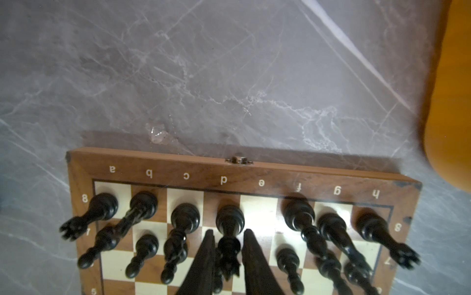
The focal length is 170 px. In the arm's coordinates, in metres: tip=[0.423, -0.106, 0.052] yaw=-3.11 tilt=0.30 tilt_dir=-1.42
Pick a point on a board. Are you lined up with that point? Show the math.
Board: at (210, 182)
Going straight down, the gripper lands at: (228, 240)
Gap right in the image ~ -0.013 m
Gap up in the image ~ 0.023 m
Image right, in the arm's axes = (cos(yaw), sin(yaw)) = (cos(-3.11), sin(-3.11)) = (-1.000, -0.032)
Image up, in the arm's axes = (-sin(yaw), cos(yaw)) = (0.032, -1.000)
Move = gap right * image right + gap up * image up = -0.013 * (-1.000, -0.032) + 0.023 * (0.032, -1.000) = (0.014, -0.023) m
Target = tip + move = (0.423, -0.106) + (0.014, -0.023) = (0.437, -0.129) m
Length of the move = sqrt(0.014**2 + (-0.023)**2) = 0.027 m
Lined up (within 0.02 m)? 0.027 >= 0.02, so no
